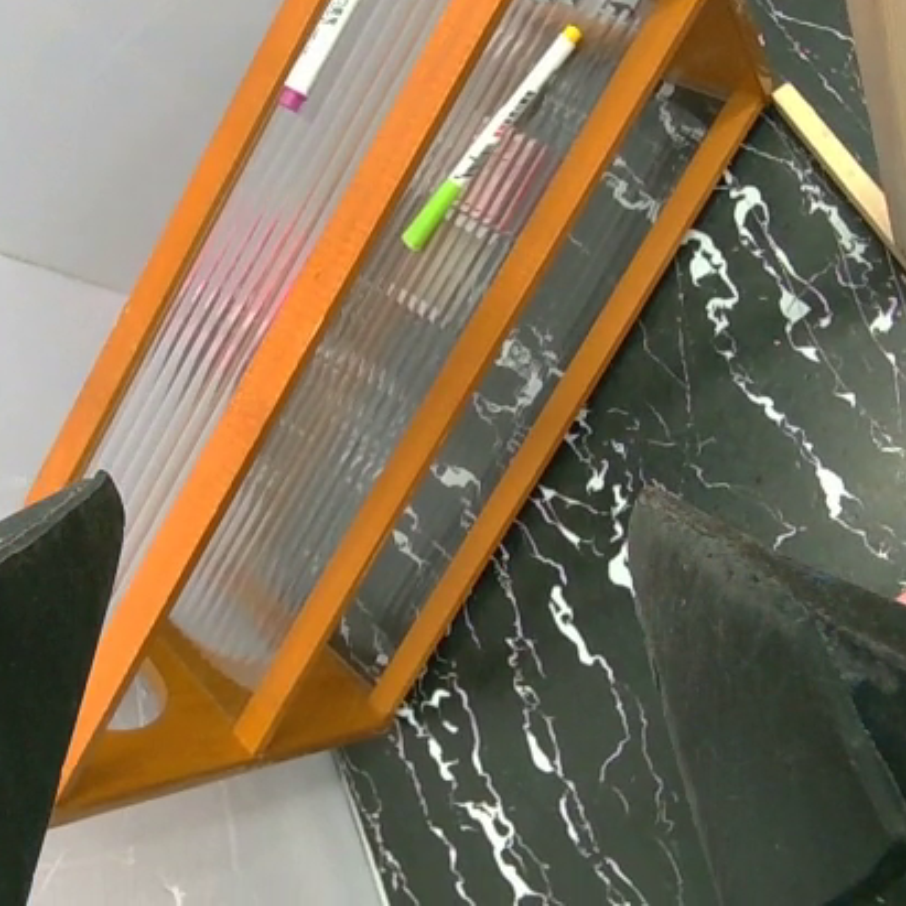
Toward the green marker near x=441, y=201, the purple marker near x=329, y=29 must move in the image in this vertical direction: down.
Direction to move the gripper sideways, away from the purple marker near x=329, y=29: right.
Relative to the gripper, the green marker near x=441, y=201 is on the right.
